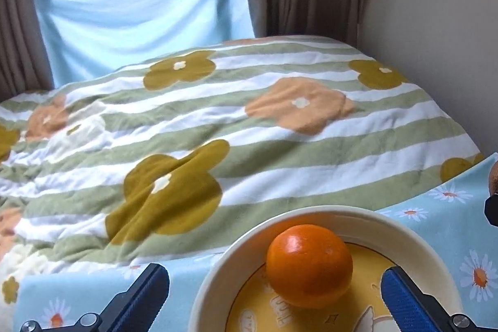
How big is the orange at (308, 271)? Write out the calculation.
Actual span ≈ 5.7 cm
Endpoints: (303, 308), (315, 224)
Apparent span = √((315 - 303)² + (308 - 224)²) = 85 px
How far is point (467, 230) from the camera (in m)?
0.222
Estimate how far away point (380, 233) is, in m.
0.193
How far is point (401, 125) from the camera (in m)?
0.590
